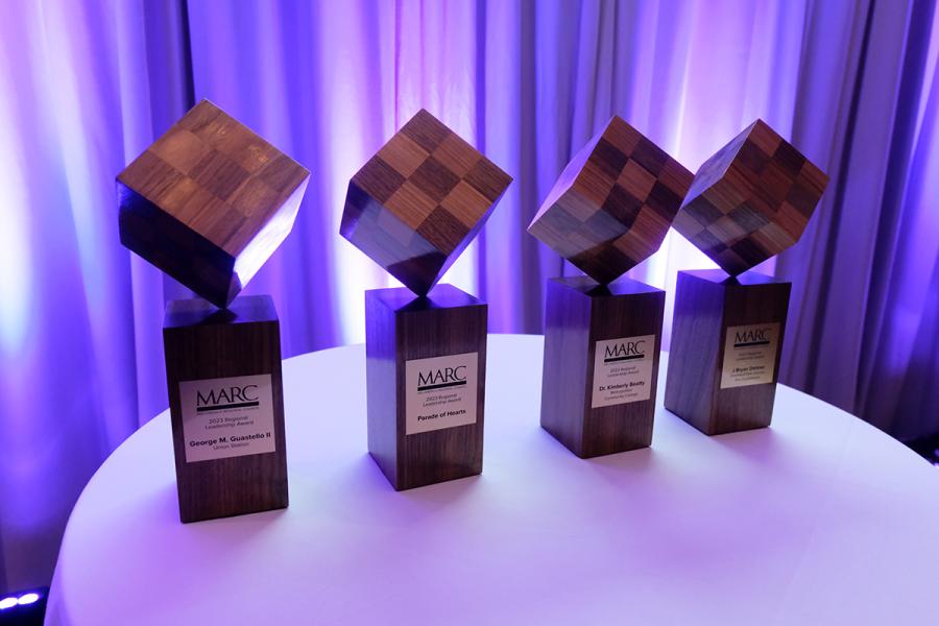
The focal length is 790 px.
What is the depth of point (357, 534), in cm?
57.6
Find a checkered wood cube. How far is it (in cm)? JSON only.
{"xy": [209, 202], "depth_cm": 51.4}
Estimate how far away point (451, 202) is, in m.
0.575
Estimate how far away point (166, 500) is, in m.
0.615
